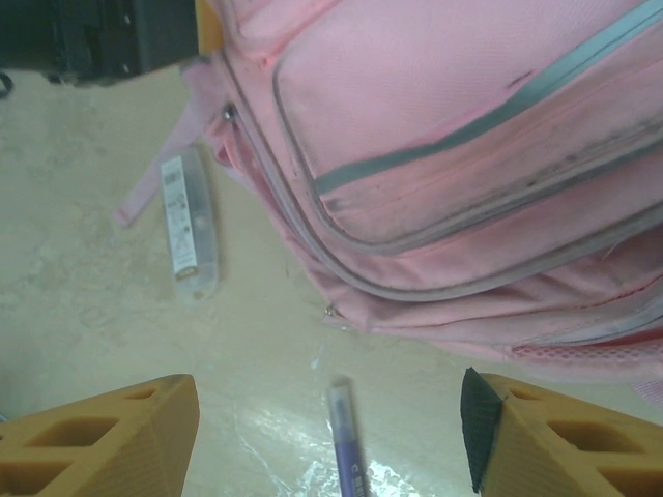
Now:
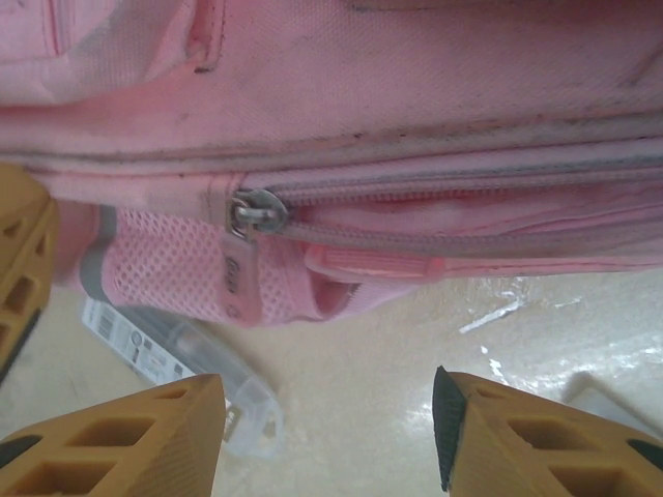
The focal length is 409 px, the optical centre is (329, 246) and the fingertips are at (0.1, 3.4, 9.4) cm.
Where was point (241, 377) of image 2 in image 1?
[210, 258]
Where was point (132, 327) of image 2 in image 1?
[183, 190]
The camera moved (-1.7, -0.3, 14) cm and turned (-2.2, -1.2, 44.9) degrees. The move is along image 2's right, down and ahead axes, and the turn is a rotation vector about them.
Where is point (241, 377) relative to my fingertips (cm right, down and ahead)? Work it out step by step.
In image 1: (210, 258)
Lens distortion: small
With the camera's turn undone = (210, 258) rotated by (2.2, 1.2, -44.9) degrees = (256, 320)
Disparity in y = 320 - 377 = -57 px
Pixels from centre = 320 - 246 = 74 px
Depth = (focal length * move down - pixels from centre * move ahead) / disparity = (409 * (-0.3) - 74 * 14) / (-57) = (-122.7 - 1036) / (-57) = -1158.7 / (-57) = 20.3 cm
Right of the camera = (x - centre x) * depth / focal length = (241 - 329) * 20.3 / 409 = -4.4 cm
Down from the camera = (y - centre y) * depth / focal length = (377 - 246) * 20.3 / 409 = 6.5 cm
Offset = (right, down, depth) - fingertips = (-4.4, 6.5, 20.3) - (0.1, 3.4, 9.4) = (-4.5, 3.1, 10.9) cm
Between the fingers? no
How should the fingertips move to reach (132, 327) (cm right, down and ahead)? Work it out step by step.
In image 1: (183, 190)
Lens distortion: small
With the camera's turn undone = (183, 190) rotated by (2.2, 1.2, -44.9) degrees = (189, 292)
Disparity in x = 189 - 132 = 57 px
Pixels from centre = 189 - 329 = -140 px
Depth = (focal length * move right - pixels from centre * move ahead) / disparity = (409 * (-1.7) - (-140) * 14) / 57 = (-695.3 - (-1960)) / 57 = 1264.7 / 57 = 22.2 cm
Right of the camera = (x - centre x) * depth / focal length = (132 - 329) * 22.2 / 409 = -10.7 cm
Down from the camera = (y - centre y) * depth / focal length = (327 - 246) * 22.2 / 409 = 4.4 cm
Offset = (right, down, depth) - fingertips = (-10.7, 4.4, 22.2) - (0.1, 3.4, 9.4) = (-10.8, 1.0, 12.8) cm
Between the fingers? no
